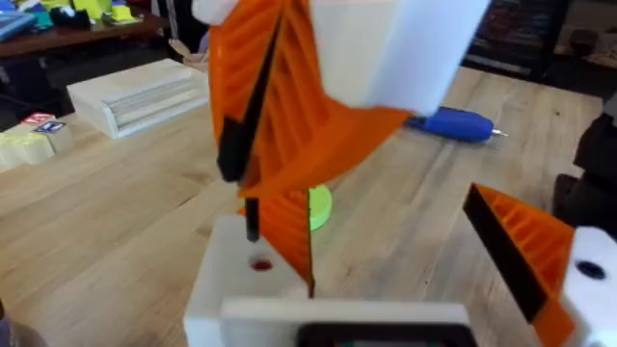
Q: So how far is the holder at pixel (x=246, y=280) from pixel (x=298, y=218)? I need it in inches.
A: 2.7 inches.
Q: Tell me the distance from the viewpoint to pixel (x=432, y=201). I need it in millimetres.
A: 441 millimetres.
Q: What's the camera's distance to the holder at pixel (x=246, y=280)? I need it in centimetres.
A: 10.4 centimetres.
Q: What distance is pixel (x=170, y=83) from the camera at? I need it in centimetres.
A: 58.4 centimetres.
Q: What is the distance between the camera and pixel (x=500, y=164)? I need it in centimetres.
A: 51.7 centimetres.
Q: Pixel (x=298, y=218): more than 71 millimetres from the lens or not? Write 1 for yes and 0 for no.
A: 1
